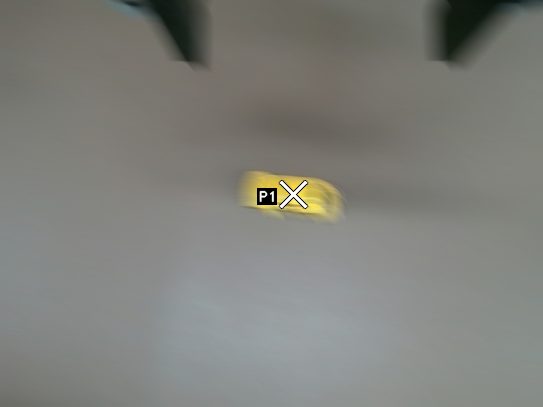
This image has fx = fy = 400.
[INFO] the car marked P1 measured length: 4 inches.
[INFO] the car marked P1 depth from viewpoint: 19 inches.
